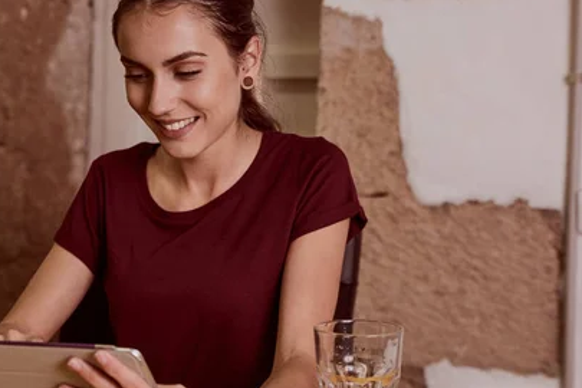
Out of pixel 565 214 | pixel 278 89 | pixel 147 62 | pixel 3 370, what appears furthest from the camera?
pixel 278 89

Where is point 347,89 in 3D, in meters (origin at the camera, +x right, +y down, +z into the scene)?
(0.12, -0.22, 2.05)

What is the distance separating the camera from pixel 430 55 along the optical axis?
2003 millimetres

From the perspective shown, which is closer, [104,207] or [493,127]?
[104,207]

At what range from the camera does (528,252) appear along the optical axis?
197 centimetres

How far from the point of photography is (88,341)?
5.04ft

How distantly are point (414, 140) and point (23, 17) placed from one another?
3.43 feet

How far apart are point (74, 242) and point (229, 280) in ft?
0.91

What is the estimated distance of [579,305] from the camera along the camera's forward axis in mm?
1946

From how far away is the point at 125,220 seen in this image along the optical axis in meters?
1.53

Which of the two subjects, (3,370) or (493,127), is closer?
(3,370)

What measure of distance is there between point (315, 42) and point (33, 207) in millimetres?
839

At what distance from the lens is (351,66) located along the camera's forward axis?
2.05 metres

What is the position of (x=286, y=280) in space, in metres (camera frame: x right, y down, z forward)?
(-0.01, 0.13, 1.39)

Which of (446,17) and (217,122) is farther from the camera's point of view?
(446,17)

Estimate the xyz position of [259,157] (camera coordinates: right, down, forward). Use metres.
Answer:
(-0.05, -0.06, 1.55)

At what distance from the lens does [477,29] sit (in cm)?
197

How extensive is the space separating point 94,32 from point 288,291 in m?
1.49

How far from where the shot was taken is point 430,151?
201 centimetres

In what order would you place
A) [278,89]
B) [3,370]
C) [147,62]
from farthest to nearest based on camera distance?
[278,89], [147,62], [3,370]

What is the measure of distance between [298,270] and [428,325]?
719mm

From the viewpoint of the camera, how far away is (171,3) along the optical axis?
55.2 inches

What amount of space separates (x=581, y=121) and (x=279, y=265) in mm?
801
